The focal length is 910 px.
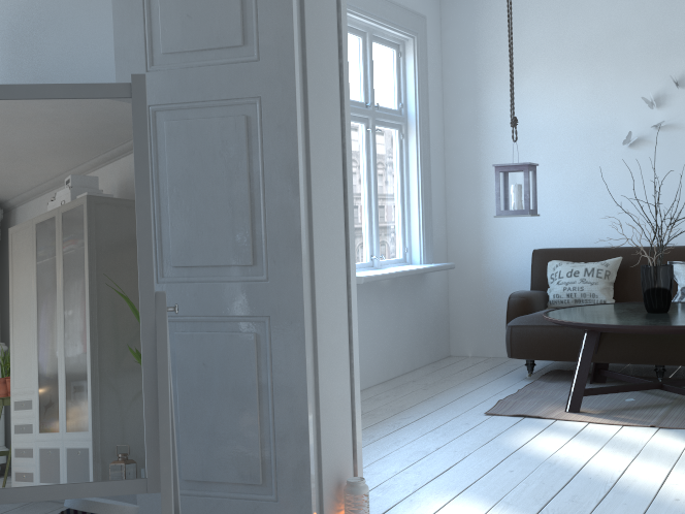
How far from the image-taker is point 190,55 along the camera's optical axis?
10.1 ft

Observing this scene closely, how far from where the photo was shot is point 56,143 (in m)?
2.51

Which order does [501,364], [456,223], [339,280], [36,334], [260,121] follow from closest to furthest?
[36,334] → [260,121] → [339,280] → [501,364] → [456,223]

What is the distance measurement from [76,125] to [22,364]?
0.66 meters

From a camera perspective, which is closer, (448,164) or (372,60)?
(372,60)

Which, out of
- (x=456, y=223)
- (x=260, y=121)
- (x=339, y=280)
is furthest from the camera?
(x=456, y=223)

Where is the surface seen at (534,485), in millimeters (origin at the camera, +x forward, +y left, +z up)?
(3594, -765, -908)

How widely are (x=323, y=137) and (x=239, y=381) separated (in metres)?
0.87

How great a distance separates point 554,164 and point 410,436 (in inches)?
115

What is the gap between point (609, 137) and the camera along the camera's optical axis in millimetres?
6468

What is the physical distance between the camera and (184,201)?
3113mm

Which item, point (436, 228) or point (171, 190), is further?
point (436, 228)

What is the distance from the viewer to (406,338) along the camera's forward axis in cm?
643

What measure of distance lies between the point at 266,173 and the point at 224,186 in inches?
6.2

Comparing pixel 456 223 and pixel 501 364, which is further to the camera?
pixel 456 223

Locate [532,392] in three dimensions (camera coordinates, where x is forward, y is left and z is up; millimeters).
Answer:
(5417, -1138, -811)

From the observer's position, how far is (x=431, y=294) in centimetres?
682

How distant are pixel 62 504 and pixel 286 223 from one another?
155cm

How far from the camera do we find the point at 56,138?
8.23ft

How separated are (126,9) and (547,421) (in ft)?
9.59

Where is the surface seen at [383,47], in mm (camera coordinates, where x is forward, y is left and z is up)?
(6333, -282, 1438)

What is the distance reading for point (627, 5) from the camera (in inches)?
251

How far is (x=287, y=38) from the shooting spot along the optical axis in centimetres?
296
